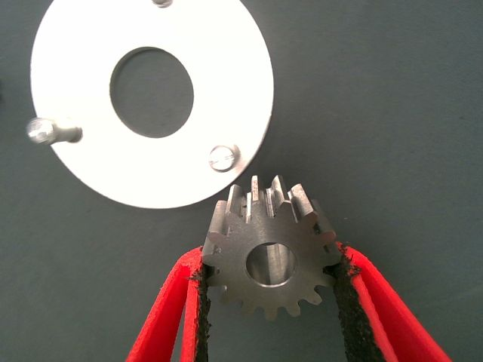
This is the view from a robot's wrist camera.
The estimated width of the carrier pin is 1.4 cm.
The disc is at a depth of 17.1 cm.
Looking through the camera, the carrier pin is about 16.2 cm away.
